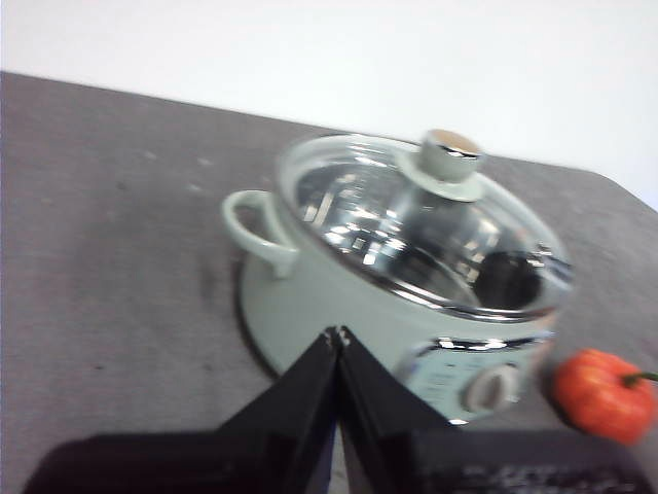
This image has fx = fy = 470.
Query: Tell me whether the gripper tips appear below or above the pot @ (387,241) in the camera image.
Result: Below.
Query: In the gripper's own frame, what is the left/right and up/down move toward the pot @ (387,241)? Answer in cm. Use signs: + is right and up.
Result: +5.2, -8.9
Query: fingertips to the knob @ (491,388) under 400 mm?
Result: Yes.
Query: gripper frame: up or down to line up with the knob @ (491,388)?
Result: down
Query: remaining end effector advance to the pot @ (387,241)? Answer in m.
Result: 0.334
